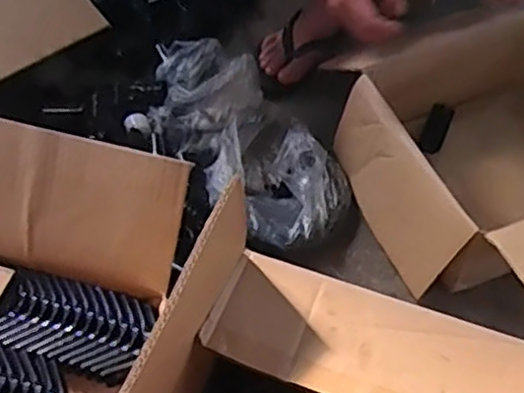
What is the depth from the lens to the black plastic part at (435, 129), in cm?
97.9
